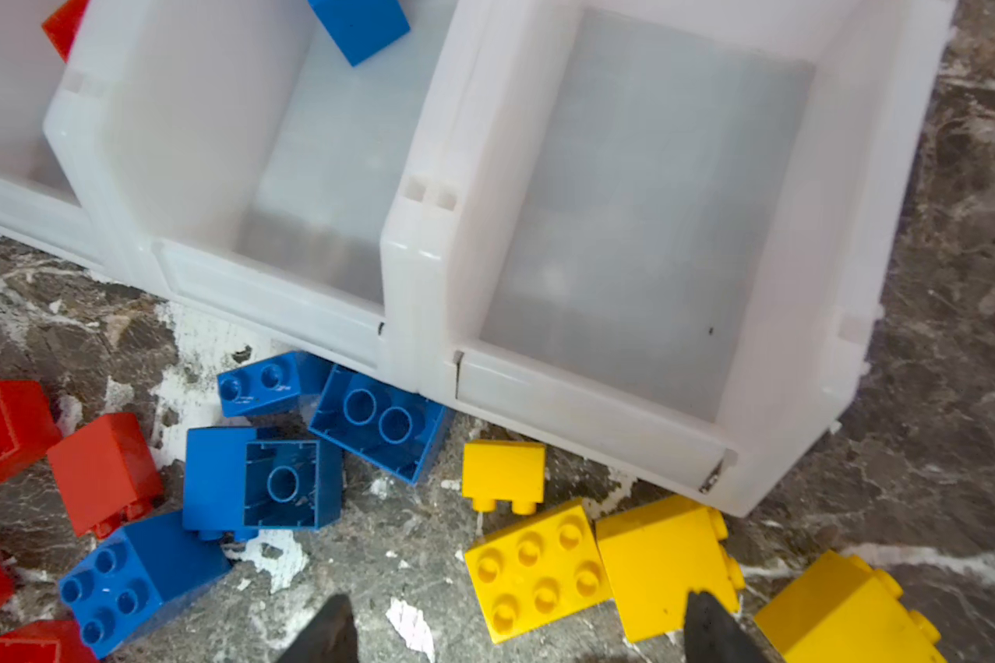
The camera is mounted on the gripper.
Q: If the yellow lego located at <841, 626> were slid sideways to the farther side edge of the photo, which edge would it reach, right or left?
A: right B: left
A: B
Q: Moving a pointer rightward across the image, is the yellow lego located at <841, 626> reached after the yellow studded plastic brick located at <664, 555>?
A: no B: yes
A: B
